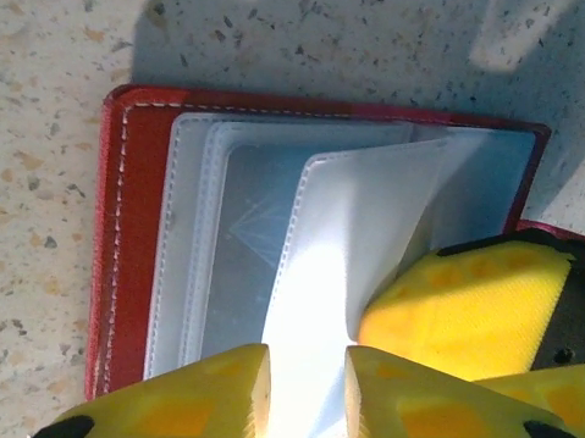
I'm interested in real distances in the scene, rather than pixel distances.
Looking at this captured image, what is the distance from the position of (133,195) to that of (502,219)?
0.140 metres

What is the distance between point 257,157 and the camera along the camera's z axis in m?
0.100

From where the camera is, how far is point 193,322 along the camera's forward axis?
4.21 inches

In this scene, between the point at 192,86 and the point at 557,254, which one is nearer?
the point at 192,86

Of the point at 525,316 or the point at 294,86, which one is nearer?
the point at 294,86

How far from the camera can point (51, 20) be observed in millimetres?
75

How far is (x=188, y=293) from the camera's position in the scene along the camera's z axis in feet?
0.338

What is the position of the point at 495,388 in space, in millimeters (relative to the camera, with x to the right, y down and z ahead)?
(44, 37, 105)

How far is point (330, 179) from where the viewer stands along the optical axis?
112 mm

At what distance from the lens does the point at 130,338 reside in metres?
0.100

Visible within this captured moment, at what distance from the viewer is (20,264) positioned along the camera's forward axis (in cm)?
8.8

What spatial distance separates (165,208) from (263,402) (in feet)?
0.131

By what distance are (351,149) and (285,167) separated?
2.0cm

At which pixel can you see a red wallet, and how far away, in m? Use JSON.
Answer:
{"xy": [115, 245], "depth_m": 0.090}

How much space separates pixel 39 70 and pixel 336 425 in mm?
138

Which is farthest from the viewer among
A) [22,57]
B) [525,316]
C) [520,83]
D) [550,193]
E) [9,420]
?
[550,193]

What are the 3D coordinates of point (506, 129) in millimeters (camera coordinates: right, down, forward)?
(71, -30, 155)

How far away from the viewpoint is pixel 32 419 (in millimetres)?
103
